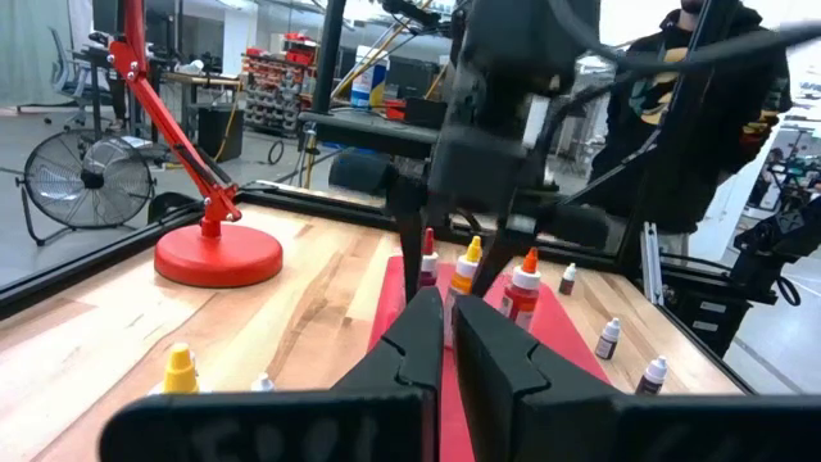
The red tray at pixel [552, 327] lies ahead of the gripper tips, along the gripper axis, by 32 centimeters.
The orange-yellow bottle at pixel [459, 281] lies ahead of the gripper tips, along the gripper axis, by 29 centimeters.
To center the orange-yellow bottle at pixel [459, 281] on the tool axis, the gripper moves 4 centimeters right and 14 centimeters down.
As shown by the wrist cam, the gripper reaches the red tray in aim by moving down.
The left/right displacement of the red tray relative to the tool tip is 15 centimeters right.
